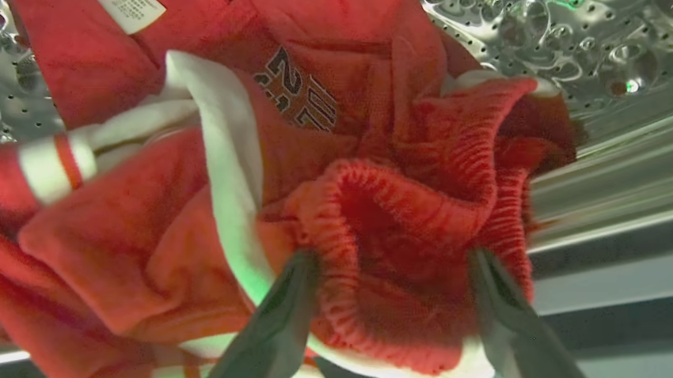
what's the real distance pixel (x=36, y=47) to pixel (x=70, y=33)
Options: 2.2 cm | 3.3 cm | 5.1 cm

2.2 cm

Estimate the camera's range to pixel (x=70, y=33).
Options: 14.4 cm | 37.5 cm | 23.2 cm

23.2 cm

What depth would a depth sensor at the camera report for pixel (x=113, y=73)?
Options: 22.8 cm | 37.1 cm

22.8 cm

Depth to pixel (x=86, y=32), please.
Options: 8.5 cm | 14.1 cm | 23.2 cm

23.2 cm

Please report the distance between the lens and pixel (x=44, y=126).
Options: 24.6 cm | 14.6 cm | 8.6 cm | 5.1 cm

24.6 cm

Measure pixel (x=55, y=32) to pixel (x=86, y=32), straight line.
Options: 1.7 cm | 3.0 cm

1.7 cm

